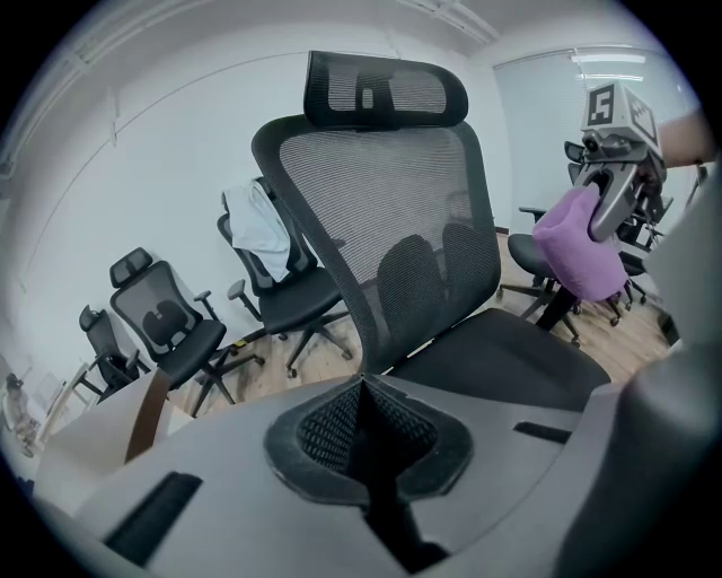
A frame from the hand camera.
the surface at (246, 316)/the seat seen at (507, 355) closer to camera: The seat seen at (507, 355)
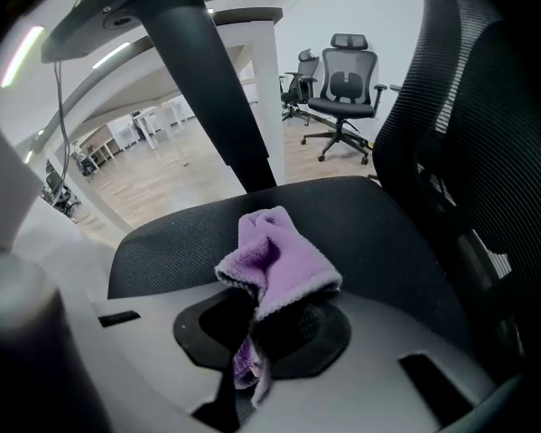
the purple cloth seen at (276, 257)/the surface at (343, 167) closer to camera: The purple cloth seen at (276, 257)
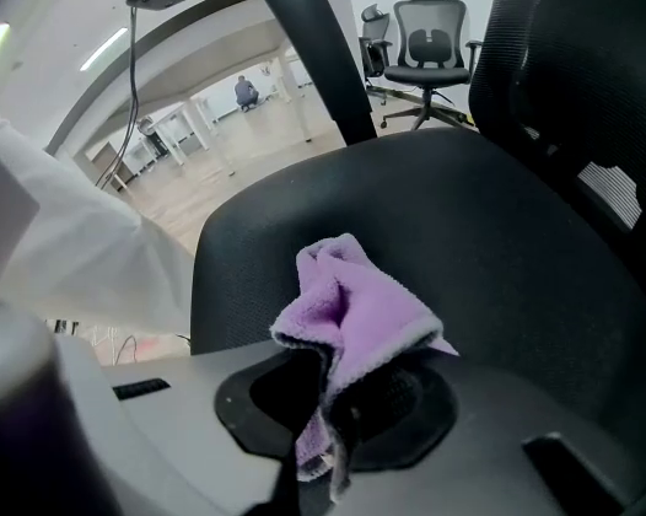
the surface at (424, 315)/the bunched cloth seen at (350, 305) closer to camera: The surface at (424, 315)
